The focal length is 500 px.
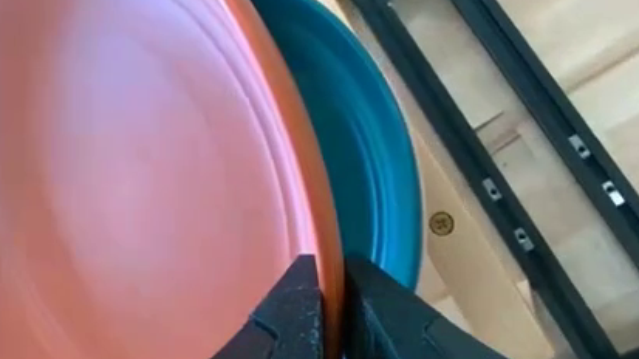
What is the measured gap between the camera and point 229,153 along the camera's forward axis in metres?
0.132

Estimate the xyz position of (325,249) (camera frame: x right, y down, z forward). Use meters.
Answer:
(0.001, 0.013, 0.090)

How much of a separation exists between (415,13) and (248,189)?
0.918 feet

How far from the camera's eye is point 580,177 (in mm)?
318

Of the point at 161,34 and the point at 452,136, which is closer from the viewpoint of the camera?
the point at 161,34

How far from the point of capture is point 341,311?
0.092m

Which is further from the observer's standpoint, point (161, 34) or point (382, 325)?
point (161, 34)

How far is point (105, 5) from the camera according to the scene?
14.4cm

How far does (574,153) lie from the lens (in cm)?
32.0

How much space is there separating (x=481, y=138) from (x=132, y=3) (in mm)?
266

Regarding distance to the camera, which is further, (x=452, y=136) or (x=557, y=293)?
(x=452, y=136)

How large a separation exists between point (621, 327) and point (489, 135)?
140 millimetres

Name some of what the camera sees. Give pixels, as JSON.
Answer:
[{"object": "dark teal plate", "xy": [382, 175]}]

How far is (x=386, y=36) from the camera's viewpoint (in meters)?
0.363

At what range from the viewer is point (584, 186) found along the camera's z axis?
317 millimetres

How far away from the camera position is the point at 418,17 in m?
0.366

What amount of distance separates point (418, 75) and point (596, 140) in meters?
0.117

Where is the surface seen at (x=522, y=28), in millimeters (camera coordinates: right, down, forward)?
(133, -100, 344)
